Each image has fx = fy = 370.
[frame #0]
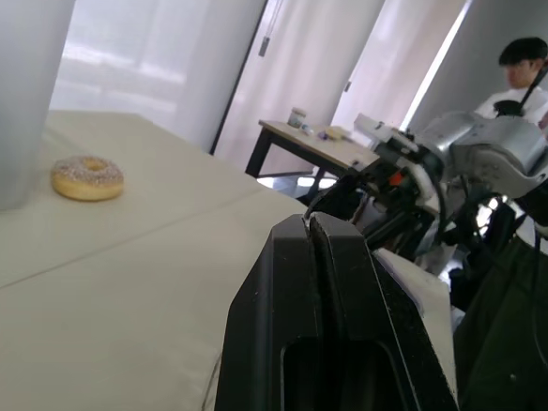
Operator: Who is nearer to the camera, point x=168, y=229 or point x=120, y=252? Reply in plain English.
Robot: Going with point x=120, y=252.
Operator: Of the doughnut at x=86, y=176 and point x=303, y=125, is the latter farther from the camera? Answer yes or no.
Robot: yes
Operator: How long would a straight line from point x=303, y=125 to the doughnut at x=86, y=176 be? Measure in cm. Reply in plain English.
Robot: The distance is about 120.8 cm.
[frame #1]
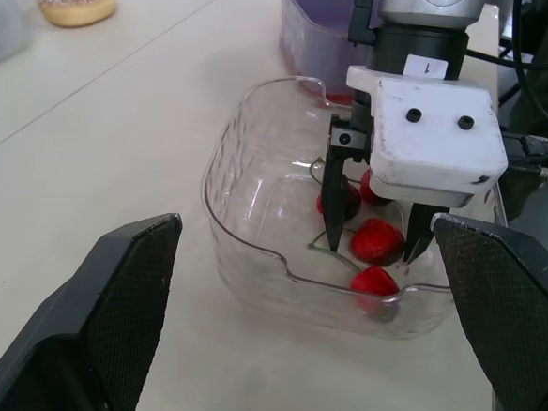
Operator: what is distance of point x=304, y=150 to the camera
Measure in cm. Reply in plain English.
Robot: 31.3 cm, roughly.
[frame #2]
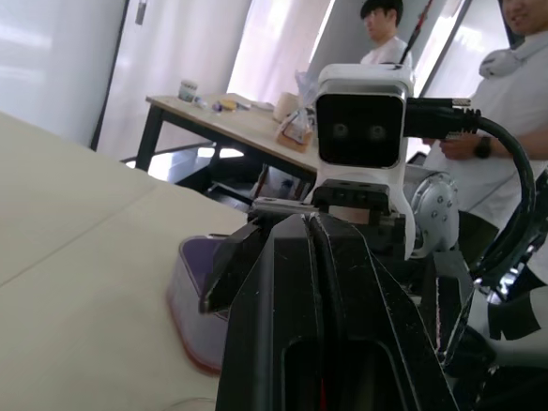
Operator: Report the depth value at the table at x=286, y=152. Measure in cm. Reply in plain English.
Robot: Roughly 135.6 cm from the viewpoint.
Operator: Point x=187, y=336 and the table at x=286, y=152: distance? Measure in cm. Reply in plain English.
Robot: Estimated: 106.3 cm.
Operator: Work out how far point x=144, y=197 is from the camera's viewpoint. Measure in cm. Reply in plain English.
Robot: Point x=144, y=197 sits about 63.4 cm away.
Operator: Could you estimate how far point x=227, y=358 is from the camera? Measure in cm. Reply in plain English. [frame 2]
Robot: Estimated at 6.1 cm.
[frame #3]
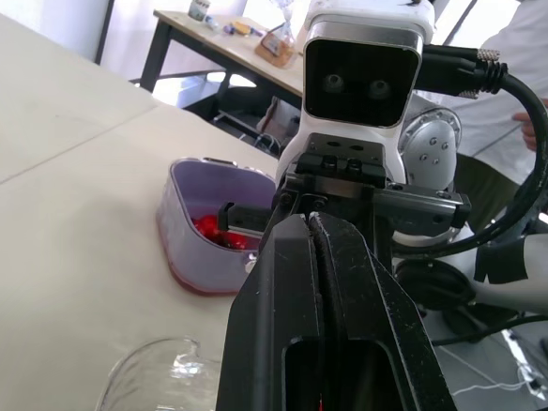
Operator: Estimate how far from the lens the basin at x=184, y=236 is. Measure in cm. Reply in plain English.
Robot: The camera is 33.1 cm from the basin at x=184, y=236.
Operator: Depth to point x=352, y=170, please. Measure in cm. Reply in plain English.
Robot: Roughly 14.8 cm.
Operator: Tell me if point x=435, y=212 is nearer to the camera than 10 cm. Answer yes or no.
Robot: no
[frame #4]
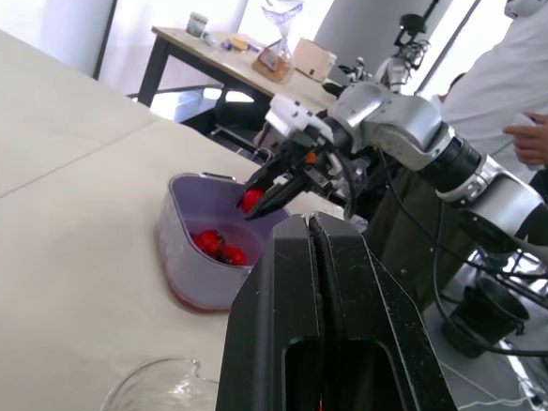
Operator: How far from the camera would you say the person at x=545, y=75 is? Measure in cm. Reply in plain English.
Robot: The depth is 89.6 cm.
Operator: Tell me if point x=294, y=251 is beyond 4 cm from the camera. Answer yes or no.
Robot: yes
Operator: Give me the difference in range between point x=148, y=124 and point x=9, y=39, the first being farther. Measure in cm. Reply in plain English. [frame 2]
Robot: By about 51.1 cm.
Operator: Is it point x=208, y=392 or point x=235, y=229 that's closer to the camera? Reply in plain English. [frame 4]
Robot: Point x=208, y=392, by the look of it.
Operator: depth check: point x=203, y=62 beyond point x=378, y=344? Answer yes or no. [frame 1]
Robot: yes
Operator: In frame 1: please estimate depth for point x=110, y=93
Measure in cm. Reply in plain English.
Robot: Point x=110, y=93 sits about 35.3 cm away.
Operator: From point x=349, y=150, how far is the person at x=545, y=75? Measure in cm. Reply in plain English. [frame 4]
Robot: Close to 80.7 cm.
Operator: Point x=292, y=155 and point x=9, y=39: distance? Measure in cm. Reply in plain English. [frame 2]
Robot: The distance is about 87.1 cm.
